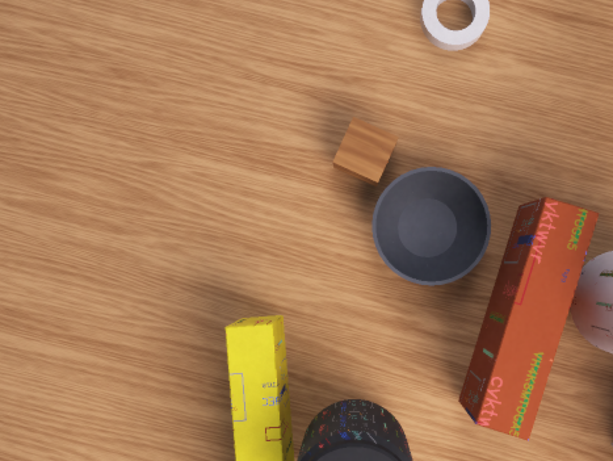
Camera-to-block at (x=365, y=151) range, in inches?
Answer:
24.9
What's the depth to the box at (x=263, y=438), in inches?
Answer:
22.7
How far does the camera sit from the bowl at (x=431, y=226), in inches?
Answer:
26.1
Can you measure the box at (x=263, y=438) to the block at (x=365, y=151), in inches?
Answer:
9.1
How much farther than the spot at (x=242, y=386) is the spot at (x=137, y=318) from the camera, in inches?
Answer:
3.8
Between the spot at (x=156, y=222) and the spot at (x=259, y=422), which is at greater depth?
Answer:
spot at (x=156, y=222)
